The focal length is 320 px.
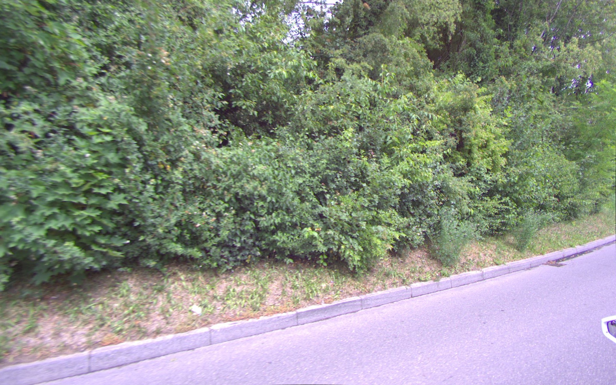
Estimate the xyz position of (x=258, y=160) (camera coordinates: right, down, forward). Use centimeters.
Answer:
(-67, -42, 408)

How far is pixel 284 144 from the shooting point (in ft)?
14.9

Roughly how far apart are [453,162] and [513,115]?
2.12 meters

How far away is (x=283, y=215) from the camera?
4138 millimetres

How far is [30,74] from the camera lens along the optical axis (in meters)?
3.07

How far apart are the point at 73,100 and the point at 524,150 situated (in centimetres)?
847

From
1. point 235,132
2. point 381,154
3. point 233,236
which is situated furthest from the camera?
point 381,154

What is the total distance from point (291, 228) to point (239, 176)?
42.7 inches

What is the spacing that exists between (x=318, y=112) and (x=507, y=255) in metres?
5.24

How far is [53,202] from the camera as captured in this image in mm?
2795

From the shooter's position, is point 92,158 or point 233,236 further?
point 233,236

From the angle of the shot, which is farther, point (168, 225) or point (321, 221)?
point (321, 221)

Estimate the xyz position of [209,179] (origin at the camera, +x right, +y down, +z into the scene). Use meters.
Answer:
(-1.20, -0.18, 3.79)

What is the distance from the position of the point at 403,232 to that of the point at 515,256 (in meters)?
3.48

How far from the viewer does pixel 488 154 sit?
7.16 meters

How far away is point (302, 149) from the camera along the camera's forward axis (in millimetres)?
4613

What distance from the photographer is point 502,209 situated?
7.68 m

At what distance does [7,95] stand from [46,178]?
3.45 feet

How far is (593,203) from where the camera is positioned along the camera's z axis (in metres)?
13.9

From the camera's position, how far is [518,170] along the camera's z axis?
23.4 feet

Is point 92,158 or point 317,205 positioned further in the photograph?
point 317,205

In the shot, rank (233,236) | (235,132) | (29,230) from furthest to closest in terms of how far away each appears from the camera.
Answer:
(235,132)
(233,236)
(29,230)

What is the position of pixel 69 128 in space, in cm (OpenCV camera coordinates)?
(-238, -63, 312)
